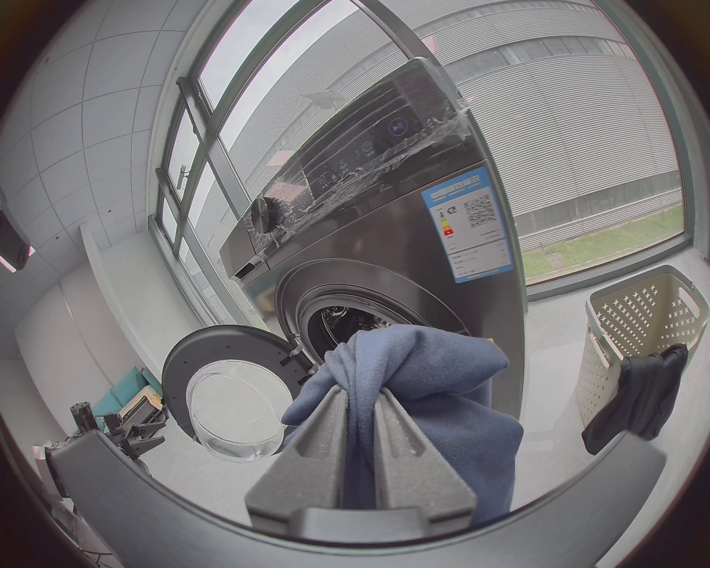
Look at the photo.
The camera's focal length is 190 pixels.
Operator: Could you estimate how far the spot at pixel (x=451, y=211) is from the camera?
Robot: 17.1 centimetres.
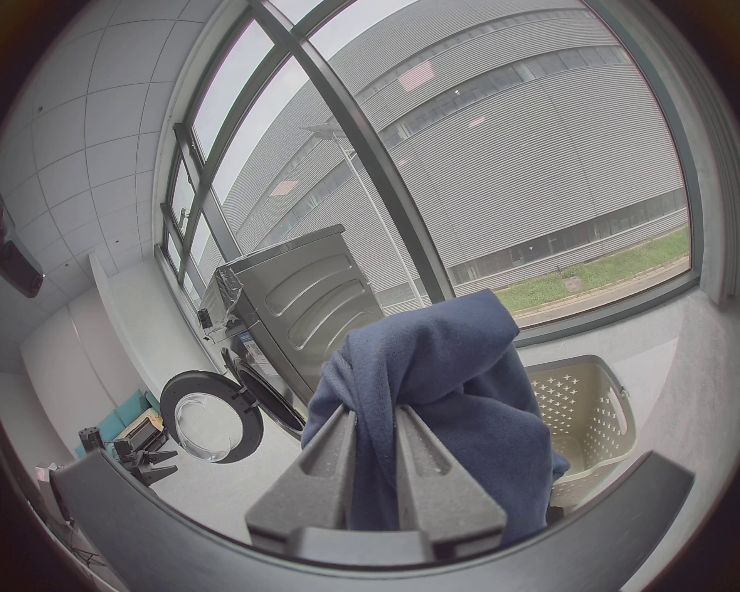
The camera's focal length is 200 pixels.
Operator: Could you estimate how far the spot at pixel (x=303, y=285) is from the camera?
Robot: 44.4 centimetres.
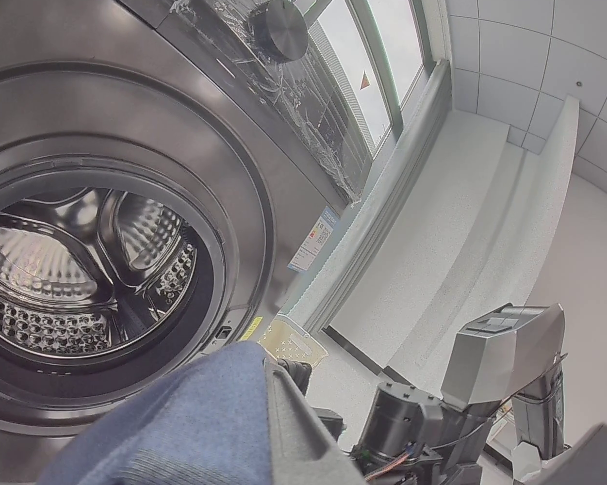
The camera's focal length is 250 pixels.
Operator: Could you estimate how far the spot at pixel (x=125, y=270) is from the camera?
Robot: 47.4 centimetres.
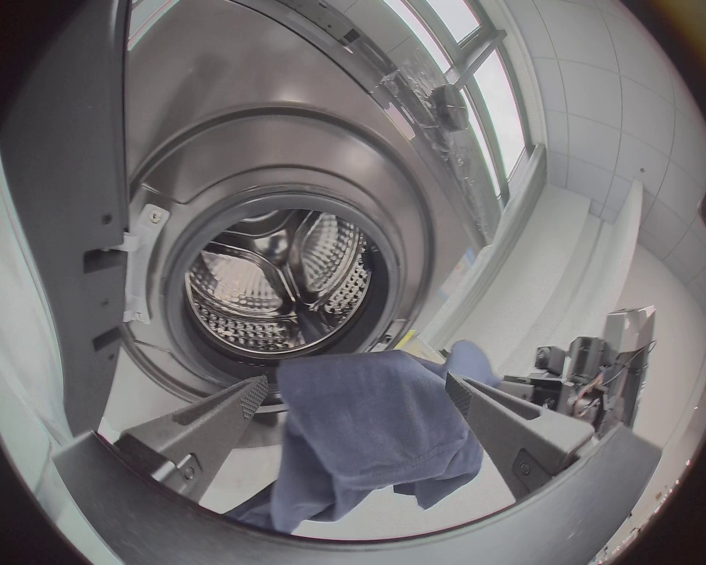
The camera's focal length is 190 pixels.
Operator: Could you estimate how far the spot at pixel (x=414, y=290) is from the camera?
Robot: 32.2 centimetres.
